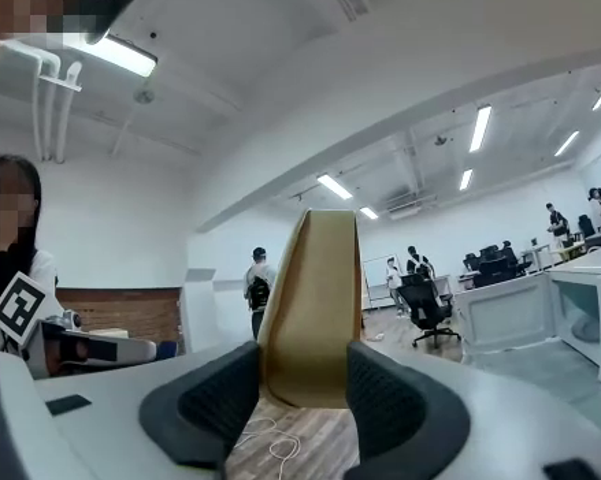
**Question:** Check which of point (222,99) and point (331,92) is farther from the camera.
**Answer:** Point (222,99)

**Question:** Which one is closer to the lens, point (121,193) or point (329,153), in this image?
**Answer:** Point (329,153)

**Question:** Tell me how far into the scene point (114,203) sits, measured from the camera. Give it in centimetres. Say it as you would aloud.
**Answer:** Two hundred centimetres

